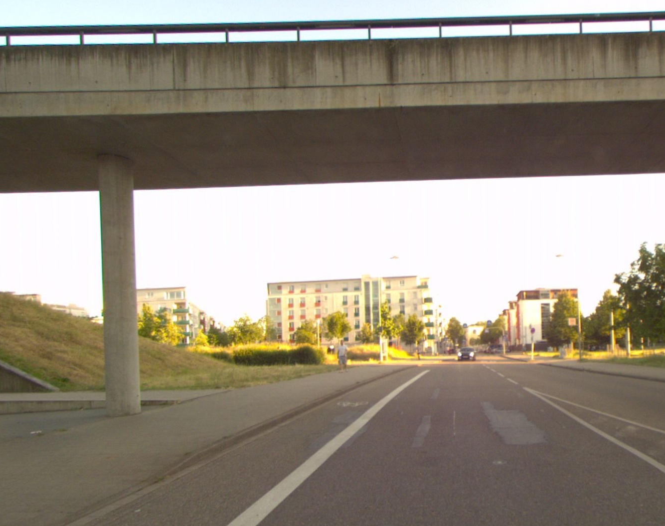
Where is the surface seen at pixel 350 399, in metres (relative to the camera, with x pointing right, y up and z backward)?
(0.57, -4.07, -13.64)

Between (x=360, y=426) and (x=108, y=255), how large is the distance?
637cm

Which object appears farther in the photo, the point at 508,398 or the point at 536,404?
the point at 508,398

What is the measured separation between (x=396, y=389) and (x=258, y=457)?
31.8ft

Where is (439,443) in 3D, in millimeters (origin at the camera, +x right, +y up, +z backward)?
(1722, -2914, -6974)

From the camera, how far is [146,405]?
12615 millimetres

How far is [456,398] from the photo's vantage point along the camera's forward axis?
12610 mm

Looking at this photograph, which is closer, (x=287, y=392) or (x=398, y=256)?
(x=287, y=392)

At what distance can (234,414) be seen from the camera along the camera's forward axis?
10.9 m

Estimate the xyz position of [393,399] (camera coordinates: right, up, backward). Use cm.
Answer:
(182, -400, -1324)

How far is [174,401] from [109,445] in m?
5.87

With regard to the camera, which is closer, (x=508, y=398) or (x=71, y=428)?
(x=71, y=428)

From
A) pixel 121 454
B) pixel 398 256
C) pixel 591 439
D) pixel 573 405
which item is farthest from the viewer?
pixel 398 256

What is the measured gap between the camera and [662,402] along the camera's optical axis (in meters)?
9.77

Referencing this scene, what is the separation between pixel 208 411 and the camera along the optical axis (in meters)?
11.6

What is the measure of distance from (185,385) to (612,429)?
16.2 m

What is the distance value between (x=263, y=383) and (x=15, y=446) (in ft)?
34.9

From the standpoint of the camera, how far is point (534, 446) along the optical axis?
6317 millimetres

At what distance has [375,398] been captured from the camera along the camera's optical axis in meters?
13.6

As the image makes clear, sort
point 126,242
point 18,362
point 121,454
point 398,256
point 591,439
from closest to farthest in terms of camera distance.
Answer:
point 591,439 → point 121,454 → point 126,242 → point 18,362 → point 398,256

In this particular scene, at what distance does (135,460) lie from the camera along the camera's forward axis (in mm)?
7031

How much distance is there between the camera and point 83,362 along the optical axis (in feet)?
71.0

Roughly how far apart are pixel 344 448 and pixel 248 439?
5.87 feet
